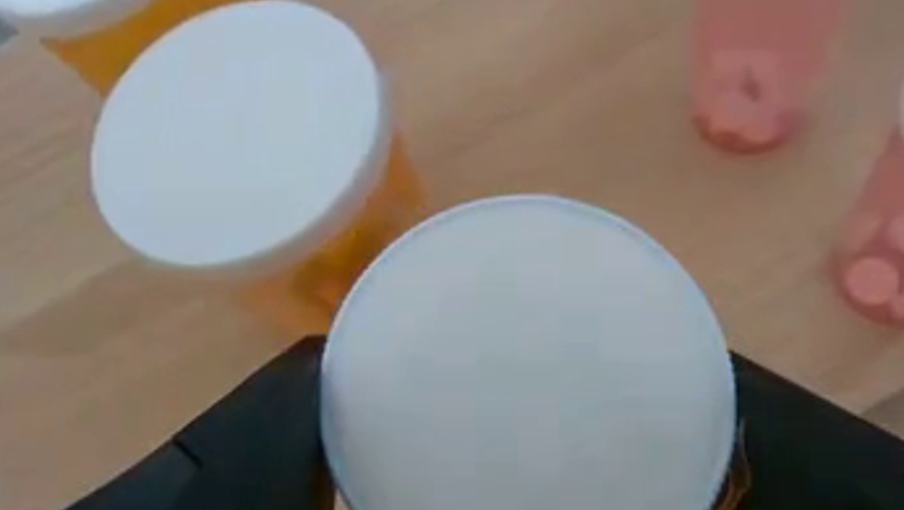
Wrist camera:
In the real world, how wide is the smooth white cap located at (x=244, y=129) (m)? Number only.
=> 0.043
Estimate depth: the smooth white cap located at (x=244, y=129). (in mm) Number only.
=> 119
